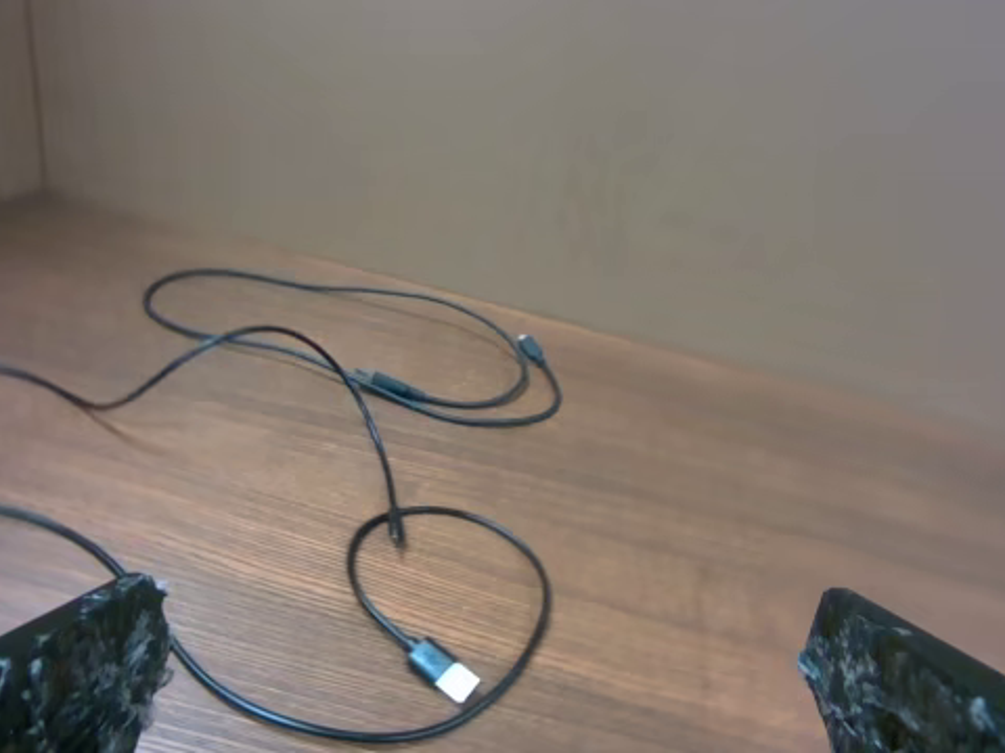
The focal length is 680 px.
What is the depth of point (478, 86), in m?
0.55
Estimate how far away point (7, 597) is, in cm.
27.1
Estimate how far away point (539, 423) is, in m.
0.47
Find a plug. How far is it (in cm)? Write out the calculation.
Position in the image: (434, 662)
Edge pixels: (411, 646), (470, 691)
Size in pixels = √((470 - 411)² + (691 - 646)²) = 74 px
Real size ≈ 3.0 cm
Distance from the camera = focal length × real size / size in pixels = 680 × 3.0 / 74 = 27.6 cm
